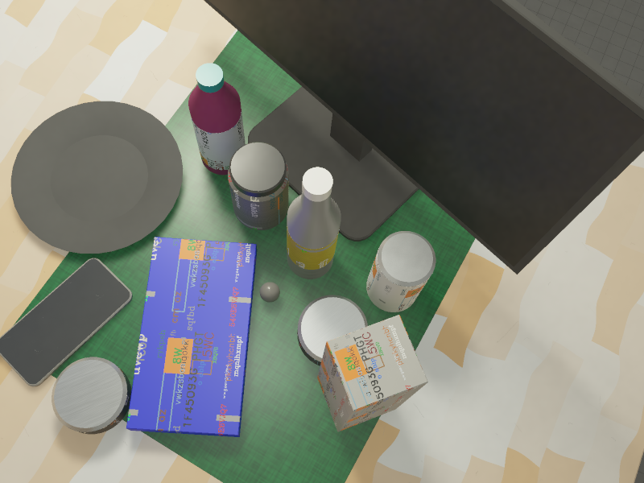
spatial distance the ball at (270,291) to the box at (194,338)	11 centimetres
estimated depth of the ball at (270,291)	86 centimetres
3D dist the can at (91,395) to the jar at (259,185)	31 centimetres
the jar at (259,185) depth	81 centimetres
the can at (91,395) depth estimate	80 centimetres
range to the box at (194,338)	84 centimetres
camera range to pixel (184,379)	82 centimetres
